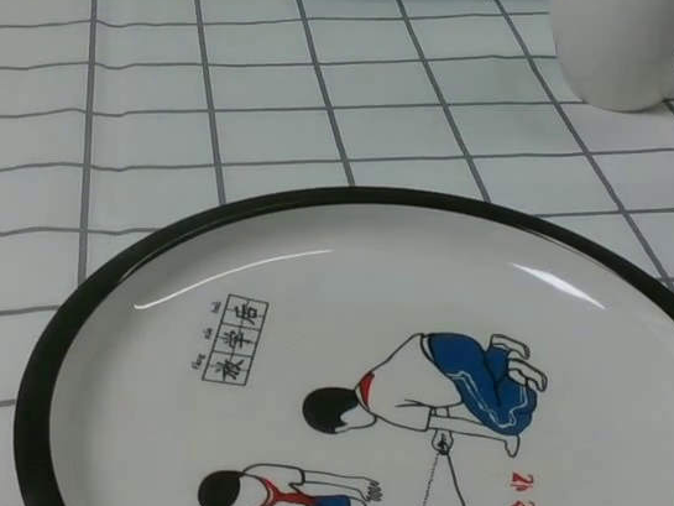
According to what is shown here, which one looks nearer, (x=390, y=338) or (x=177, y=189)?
(x=390, y=338)

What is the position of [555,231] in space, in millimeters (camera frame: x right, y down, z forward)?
(70, -7, 355)

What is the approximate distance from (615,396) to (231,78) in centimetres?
23.1

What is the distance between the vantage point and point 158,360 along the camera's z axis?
318 millimetres

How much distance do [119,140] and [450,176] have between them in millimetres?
127

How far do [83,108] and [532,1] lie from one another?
236mm

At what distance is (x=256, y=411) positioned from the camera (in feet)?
1.002

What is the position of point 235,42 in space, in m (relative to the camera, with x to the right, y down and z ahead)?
(-0.046, -0.094, 0.501)

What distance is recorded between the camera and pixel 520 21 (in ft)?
1.756

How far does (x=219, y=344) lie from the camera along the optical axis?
0.325m

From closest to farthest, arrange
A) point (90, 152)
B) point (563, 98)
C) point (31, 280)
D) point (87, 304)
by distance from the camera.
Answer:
point (87, 304), point (31, 280), point (90, 152), point (563, 98)

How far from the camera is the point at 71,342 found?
0.305 m

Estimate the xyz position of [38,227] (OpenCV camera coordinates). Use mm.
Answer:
(-101, -9, 379)

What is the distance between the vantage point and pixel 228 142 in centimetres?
43.1

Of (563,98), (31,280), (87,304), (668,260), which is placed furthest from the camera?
(563,98)

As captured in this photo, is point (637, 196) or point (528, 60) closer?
point (637, 196)

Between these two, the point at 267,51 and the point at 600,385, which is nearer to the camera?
the point at 600,385

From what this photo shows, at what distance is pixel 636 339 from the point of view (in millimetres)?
328

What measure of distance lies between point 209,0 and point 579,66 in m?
0.183

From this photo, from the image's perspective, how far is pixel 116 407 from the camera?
0.303 meters

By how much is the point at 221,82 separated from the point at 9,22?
0.109 meters

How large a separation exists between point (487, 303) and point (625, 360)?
46mm

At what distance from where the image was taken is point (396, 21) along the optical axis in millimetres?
528
